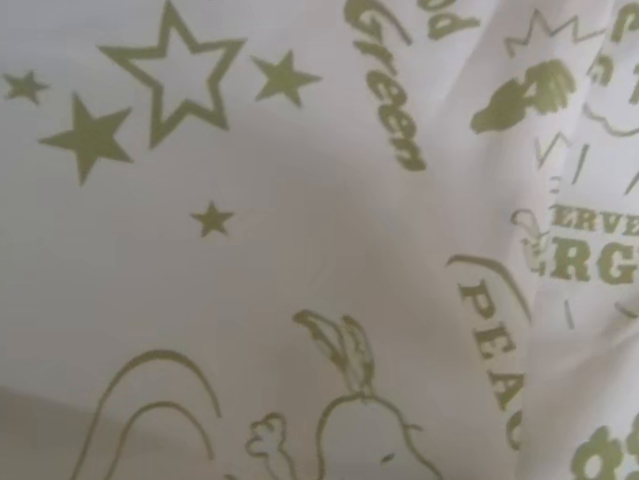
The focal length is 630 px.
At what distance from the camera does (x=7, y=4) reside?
17.5 cm

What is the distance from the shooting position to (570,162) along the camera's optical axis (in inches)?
6.21

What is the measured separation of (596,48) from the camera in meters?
0.16

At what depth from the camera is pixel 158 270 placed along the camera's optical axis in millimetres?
158

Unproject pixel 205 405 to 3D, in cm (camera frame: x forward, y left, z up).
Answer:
(14.7, 2.2, -3.4)

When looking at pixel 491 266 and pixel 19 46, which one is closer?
pixel 491 266

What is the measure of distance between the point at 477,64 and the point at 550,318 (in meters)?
0.07

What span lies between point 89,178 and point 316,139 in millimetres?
48

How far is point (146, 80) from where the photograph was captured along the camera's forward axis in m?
0.17

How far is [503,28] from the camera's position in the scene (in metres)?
0.17

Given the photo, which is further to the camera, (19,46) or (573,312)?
(19,46)

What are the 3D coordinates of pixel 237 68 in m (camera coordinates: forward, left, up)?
(0.171, 0.016, 0.037)

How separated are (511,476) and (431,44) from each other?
106 millimetres

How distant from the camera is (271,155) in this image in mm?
165

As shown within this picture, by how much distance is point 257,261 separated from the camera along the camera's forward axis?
0.16 metres

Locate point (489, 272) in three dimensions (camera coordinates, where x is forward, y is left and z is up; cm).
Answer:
(14.8, -4.0, -0.7)

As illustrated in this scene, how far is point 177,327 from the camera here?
15.3 cm

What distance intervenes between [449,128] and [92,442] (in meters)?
0.10

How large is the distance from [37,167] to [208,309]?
45 mm
